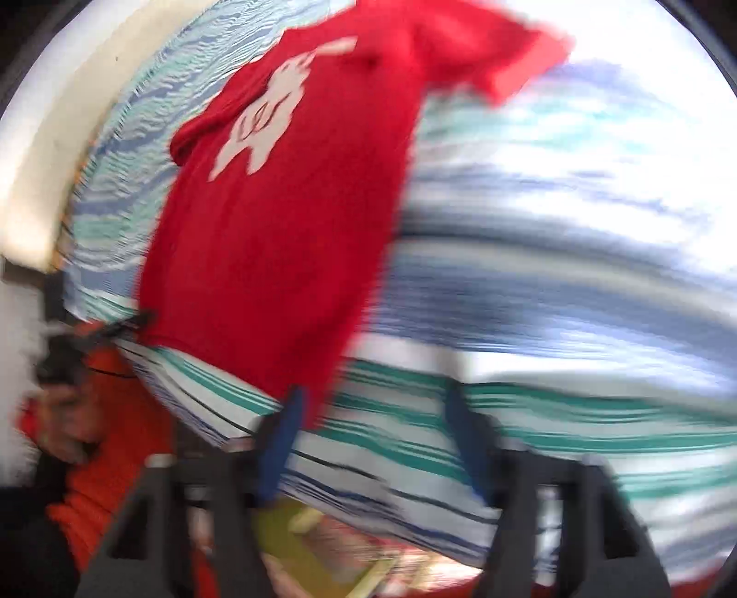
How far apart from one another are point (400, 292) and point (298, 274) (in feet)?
0.213

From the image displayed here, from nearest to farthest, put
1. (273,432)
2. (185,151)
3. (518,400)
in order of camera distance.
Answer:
(273,432), (518,400), (185,151)

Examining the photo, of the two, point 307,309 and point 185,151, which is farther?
point 185,151

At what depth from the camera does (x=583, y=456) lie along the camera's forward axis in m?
0.100

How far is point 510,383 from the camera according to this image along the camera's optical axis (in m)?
0.122

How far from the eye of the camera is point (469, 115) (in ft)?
0.483

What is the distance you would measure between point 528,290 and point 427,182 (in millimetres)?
83

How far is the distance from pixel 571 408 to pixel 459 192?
12.5 cm

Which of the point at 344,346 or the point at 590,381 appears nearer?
the point at 590,381

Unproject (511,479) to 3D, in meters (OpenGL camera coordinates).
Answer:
(0.035, -0.044, -0.063)

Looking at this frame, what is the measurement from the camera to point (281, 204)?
0.616ft

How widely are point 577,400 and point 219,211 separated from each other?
0.298 m

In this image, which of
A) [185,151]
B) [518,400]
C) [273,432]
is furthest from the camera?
[185,151]

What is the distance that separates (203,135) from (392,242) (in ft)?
1.169

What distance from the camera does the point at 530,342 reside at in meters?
0.121

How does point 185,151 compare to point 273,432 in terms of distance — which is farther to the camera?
point 185,151

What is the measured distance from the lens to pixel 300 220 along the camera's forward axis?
0.177 m

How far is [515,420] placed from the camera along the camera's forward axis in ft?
0.390

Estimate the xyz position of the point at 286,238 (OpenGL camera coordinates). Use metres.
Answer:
(-0.063, 0.053, -0.179)

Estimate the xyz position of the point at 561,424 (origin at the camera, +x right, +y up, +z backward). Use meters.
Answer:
(0.084, -0.050, -0.109)

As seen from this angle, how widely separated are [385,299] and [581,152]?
148mm

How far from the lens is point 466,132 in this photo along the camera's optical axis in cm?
14.7

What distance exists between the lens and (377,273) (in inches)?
6.05
